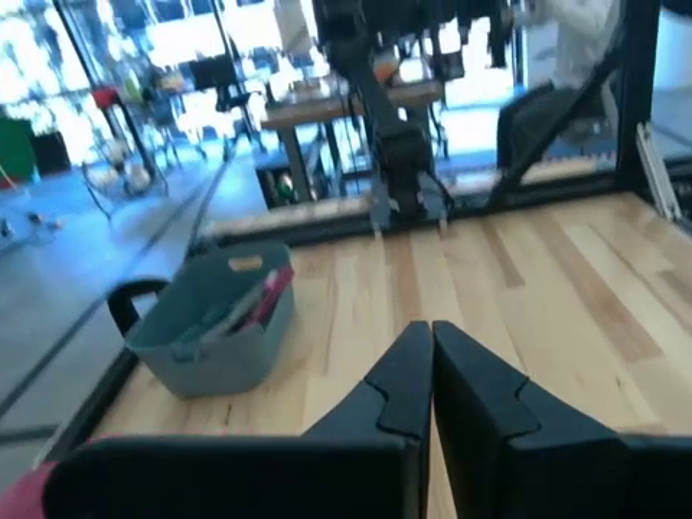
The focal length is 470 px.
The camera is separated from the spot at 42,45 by 4.28 m.
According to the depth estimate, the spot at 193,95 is 4.55 m from the camera.
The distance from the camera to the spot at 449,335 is 0.10 m.
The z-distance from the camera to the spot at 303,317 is 0.61 m.
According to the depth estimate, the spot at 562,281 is 0.55 m from the camera.
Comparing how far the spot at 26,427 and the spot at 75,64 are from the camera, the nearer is the spot at 26,427.
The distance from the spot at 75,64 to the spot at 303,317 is 4.75 m.
